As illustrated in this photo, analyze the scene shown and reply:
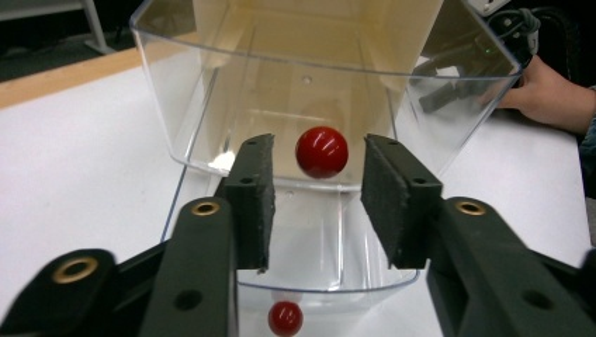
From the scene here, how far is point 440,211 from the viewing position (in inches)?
2.97

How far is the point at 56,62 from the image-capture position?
5.541ft

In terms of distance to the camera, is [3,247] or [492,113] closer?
[3,247]

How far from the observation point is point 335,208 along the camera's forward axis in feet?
0.820

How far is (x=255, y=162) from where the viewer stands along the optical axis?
0.297 feet

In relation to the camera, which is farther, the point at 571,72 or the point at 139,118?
the point at 571,72

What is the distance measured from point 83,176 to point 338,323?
0.224m

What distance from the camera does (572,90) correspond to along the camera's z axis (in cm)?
36.3

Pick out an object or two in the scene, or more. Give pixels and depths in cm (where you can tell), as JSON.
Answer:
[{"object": "glossy red ball", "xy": [322, 152], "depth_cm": 11.2}, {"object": "clear drawer", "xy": [211, 106]}]

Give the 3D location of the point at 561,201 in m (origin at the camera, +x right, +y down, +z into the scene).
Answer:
(0.255, 0.032, 0.293)

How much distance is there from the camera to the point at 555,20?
0.337 metres

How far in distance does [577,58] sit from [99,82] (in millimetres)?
566

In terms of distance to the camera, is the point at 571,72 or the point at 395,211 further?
the point at 571,72

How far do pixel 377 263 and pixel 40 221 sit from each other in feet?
0.778

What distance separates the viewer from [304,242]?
0.731 ft

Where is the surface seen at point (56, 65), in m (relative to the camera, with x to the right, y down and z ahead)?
(-1.326, -0.570, 1.662)

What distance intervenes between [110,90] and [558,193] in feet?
1.598

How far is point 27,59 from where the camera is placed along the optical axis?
5.462ft
